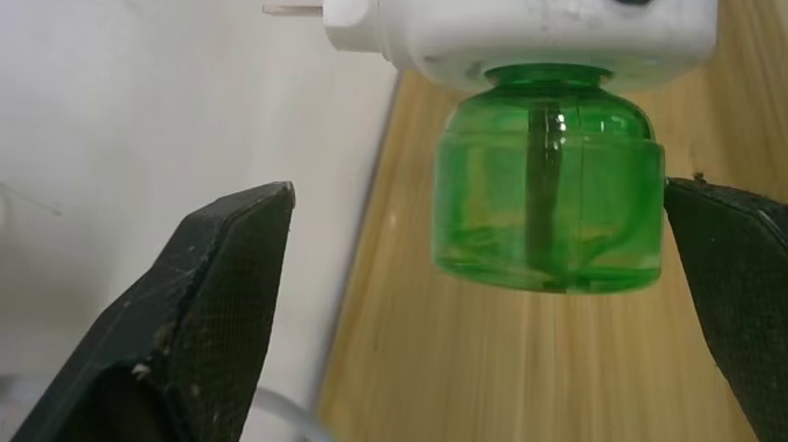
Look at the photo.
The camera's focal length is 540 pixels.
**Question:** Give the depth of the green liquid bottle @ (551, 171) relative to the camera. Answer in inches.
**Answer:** Looks like 3.2 inches.

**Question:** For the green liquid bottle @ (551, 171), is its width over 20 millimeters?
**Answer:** Yes.

